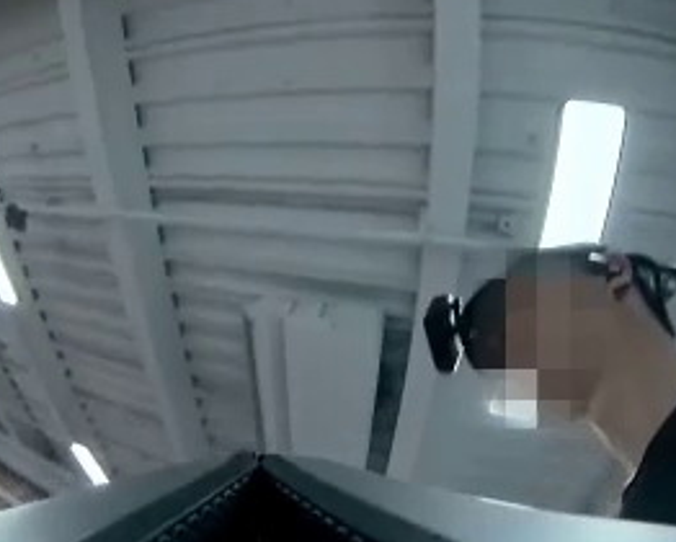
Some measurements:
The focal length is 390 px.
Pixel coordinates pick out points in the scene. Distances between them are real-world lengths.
Distance (the point at column 347, row 14, the point at column 370, row 218): 0.9 m.
the ceiling at column 282, row 32 distance from viewpoint: 1.6 m.
range to the point at column 545, row 3: 1.4 m.
